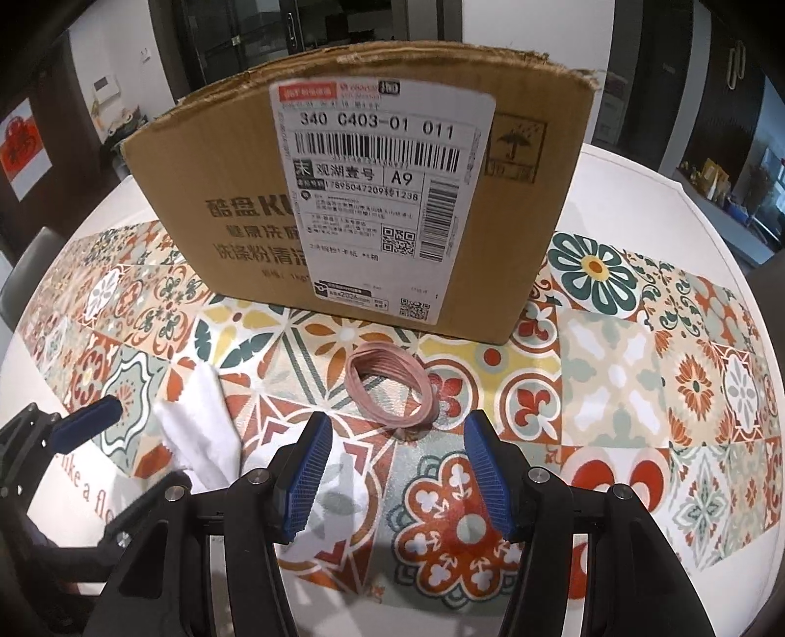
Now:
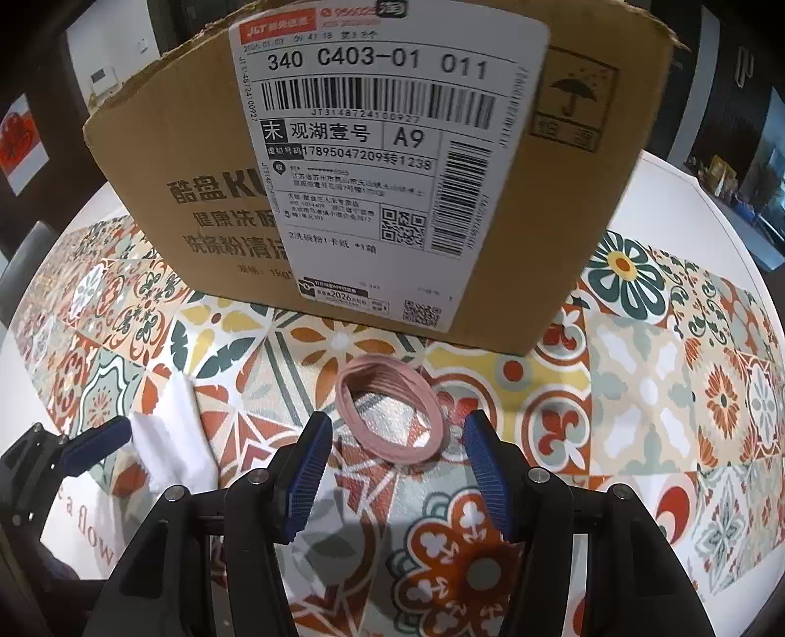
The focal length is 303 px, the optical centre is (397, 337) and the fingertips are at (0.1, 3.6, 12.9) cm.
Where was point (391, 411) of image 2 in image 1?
[390, 390]
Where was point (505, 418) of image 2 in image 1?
[485, 395]
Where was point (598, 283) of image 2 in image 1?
[571, 284]
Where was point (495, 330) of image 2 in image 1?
[473, 323]
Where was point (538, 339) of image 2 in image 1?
[513, 331]
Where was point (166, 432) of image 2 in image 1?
[192, 415]
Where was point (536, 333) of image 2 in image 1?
[510, 326]
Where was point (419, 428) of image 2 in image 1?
[414, 403]
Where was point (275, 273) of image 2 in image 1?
[295, 276]
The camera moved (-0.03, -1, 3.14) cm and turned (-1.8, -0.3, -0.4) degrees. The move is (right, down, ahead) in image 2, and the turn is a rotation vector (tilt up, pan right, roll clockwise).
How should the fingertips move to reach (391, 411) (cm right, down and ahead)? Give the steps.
Match in image 1: (390, 390)
Lens distortion: small
With the camera's turn undone = (390, 390) rotated by (1.8, 0.3, 0.4) degrees = (391, 380)
Parallax in y = 380 - 411 = -31 px
Pixels from centre = 380 - 337 = 43 px
Depth = (focal length · move down - pixels from centre · move ahead) / parallax = (303 · (-1) - 43 · 3.14) / (-31) = (-303 - 135.02) / (-31) = -438.02 / (-31) = 14.1 cm
Right of the camera = (x - centre x) · depth / focal length = (391 - 397) · 14.1 / 303 = -0.3 cm
Down from the camera = (y - centre y) · depth / focal length = (411 - 337) · 14.1 / 303 = 3.4 cm
Offset = (right, down, depth) - fingertips = (-0.3, 3.4, 14.1) - (0.1, 3.6, 12.9) = (-0.4, -0.2, 1.2) cm
Would the fingertips close on that exact spot? maybe
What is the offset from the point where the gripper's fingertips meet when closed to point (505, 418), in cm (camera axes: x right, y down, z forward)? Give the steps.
Match in image 1: (485, 395)
Lens distortion: too large to triangulate
Depth by eye ≈ 12.9 cm
Right of the camera ≈ 5.0 cm
Down from the camera ≈ 3.7 cm
Offset = (right, down, depth) - fingertips = (5.0, 3.7, 12.9) - (0.1, 3.6, 12.9) = (4.9, 0.1, 0.0) cm
Would the fingertips close on that exact spot? maybe
